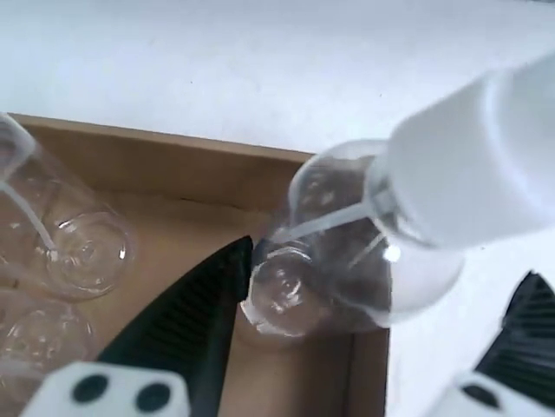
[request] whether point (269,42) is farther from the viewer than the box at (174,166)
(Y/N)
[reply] Y.
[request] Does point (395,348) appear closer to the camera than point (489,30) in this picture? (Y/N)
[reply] Y.
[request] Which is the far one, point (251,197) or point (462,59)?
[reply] Point (462,59).
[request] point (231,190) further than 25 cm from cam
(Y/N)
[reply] N.
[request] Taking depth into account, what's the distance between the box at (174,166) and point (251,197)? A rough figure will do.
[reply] Around 4 cm.
